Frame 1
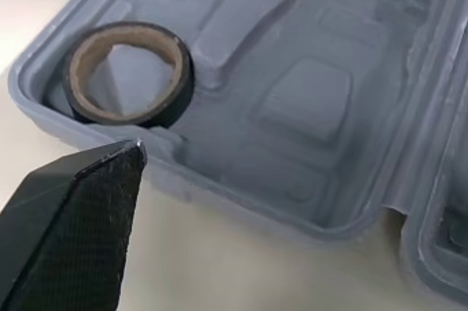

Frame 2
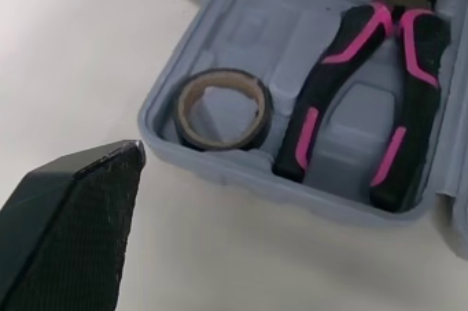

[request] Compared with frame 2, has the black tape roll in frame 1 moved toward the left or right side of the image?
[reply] Left.
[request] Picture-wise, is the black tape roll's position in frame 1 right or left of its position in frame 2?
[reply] Left.
